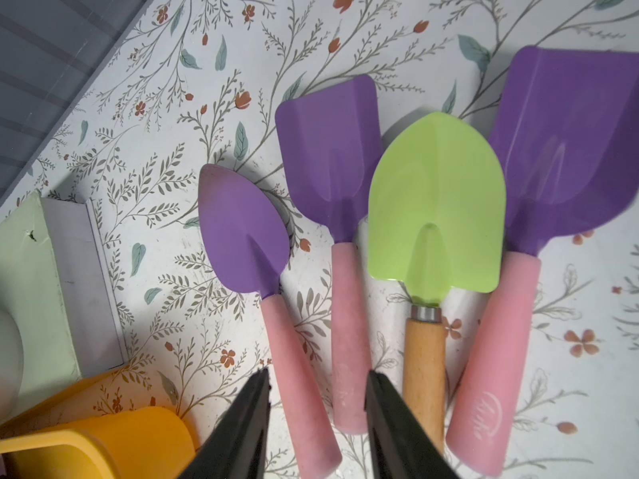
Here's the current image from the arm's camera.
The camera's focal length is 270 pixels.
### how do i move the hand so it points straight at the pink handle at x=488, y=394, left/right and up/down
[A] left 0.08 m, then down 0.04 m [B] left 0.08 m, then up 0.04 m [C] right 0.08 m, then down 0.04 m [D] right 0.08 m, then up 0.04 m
C

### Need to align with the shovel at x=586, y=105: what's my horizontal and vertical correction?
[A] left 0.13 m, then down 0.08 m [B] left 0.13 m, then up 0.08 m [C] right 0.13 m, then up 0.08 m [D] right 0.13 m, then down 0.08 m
C

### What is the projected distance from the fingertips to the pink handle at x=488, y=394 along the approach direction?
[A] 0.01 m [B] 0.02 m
B

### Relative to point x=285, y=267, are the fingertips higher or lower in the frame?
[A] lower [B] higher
A

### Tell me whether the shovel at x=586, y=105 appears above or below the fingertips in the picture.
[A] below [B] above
B

